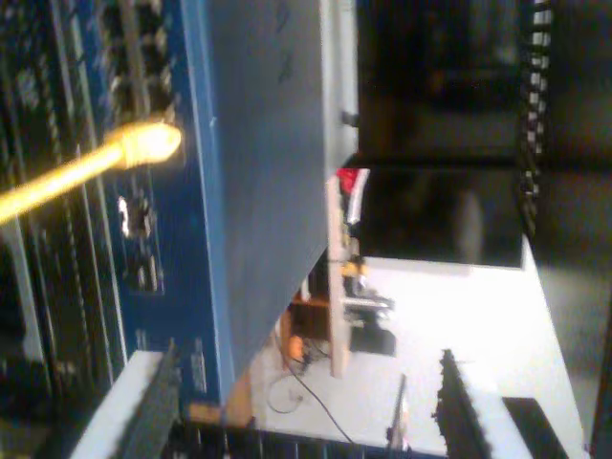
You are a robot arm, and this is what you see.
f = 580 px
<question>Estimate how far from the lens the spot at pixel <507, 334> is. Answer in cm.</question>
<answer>219</answer>
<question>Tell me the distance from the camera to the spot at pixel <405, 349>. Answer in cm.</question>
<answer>215</answer>
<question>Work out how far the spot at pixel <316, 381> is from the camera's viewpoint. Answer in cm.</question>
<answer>200</answer>
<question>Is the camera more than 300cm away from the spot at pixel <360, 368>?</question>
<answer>no</answer>
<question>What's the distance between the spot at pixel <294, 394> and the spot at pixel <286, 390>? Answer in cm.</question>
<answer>3</answer>
